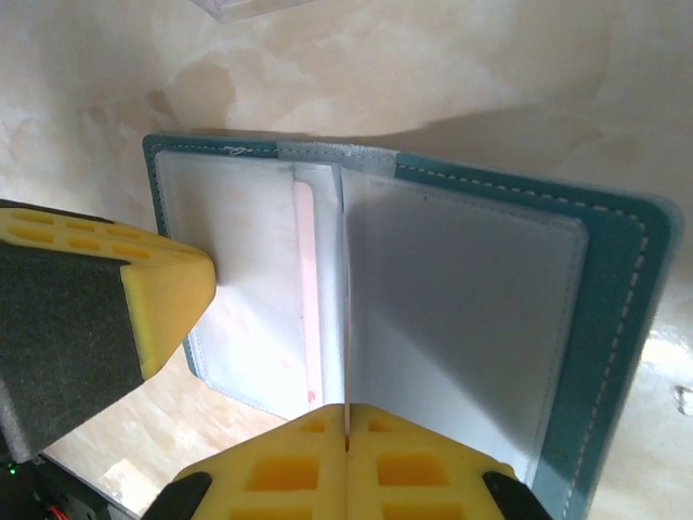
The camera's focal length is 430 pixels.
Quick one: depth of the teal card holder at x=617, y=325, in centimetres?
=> 9.1cm or so.
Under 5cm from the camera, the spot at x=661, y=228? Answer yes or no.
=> No.
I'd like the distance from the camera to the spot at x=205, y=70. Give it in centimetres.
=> Depth: 13.0cm.
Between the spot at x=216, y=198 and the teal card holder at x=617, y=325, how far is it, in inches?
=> My estimate is 4.5in.
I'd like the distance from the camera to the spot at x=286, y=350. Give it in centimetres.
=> I'd estimate 14.5cm.
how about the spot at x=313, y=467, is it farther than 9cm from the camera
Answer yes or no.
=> No.
